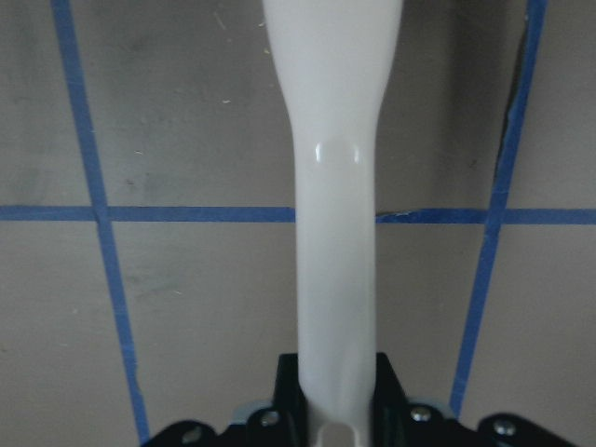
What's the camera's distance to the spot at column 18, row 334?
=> roughly 307 mm
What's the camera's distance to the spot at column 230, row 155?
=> roughly 246 mm
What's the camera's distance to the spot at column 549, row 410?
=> roughly 317 mm
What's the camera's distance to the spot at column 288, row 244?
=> roughly 269 mm
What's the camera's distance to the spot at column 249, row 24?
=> roughly 217 mm
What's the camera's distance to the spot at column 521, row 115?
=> roughly 229 mm
